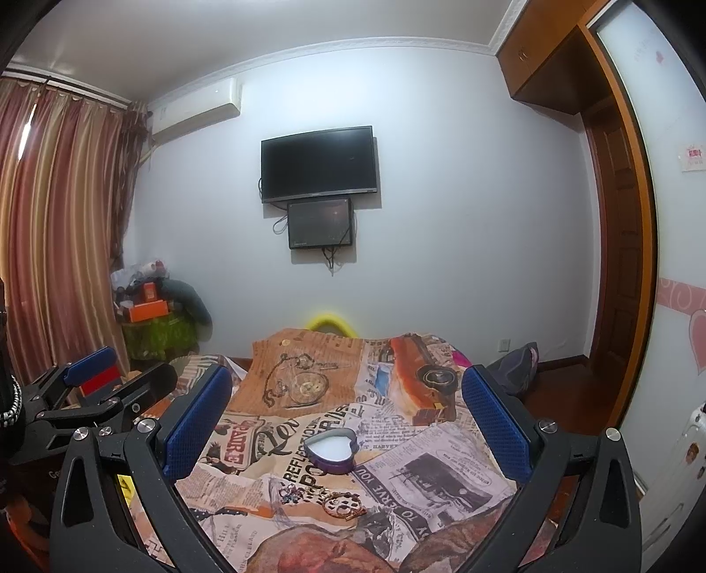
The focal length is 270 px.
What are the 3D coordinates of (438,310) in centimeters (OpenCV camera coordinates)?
(60.0, 12.2, 165.8)

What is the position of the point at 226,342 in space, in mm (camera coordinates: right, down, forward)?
(-881, 384, 1882)

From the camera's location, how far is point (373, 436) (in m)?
0.496

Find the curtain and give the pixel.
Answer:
(58, 229)

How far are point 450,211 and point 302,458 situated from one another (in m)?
1.551

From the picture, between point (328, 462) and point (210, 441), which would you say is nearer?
point (328, 462)

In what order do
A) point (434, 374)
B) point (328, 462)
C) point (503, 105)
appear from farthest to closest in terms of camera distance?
point (503, 105) → point (434, 374) → point (328, 462)

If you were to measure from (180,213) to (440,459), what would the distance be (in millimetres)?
2176

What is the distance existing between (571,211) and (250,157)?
2.334 metres

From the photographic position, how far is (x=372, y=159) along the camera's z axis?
149.2cm

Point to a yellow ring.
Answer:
[329,322]

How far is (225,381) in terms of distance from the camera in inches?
4.23

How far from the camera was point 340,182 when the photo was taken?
153.6 centimetres

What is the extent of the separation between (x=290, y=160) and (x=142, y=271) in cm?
128.0

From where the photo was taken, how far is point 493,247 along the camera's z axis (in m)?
1.541

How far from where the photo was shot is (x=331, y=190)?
1.550 metres

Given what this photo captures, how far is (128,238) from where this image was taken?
1.797 meters

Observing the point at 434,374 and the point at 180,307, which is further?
the point at 180,307

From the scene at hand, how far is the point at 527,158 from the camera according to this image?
1.394m
